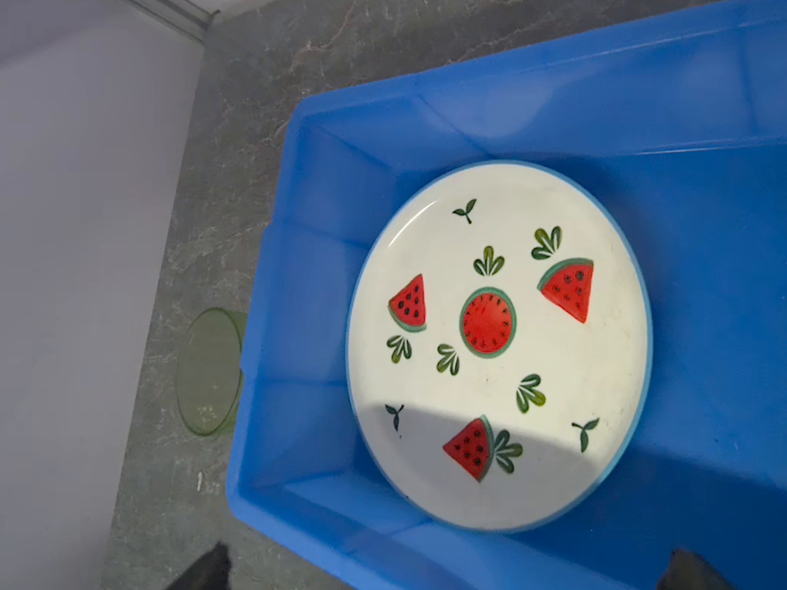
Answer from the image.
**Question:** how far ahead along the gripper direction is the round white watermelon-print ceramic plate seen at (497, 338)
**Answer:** Approx. 7.9 in.

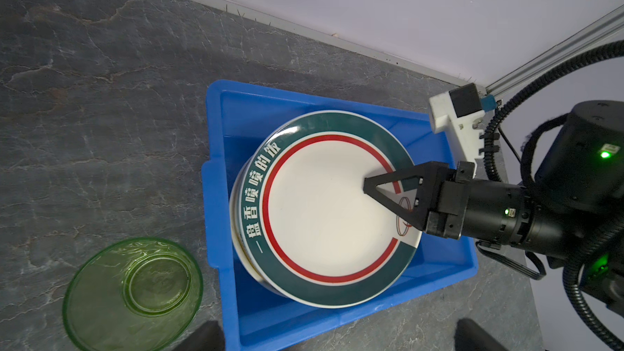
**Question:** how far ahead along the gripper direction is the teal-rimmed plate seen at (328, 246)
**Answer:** Approx. 5.9 in.

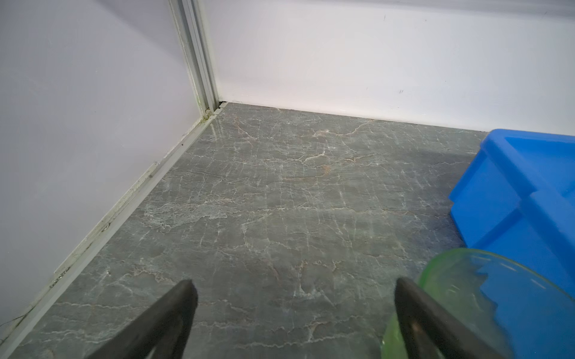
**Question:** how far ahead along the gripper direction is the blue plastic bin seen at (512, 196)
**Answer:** Approx. 2.8 in.

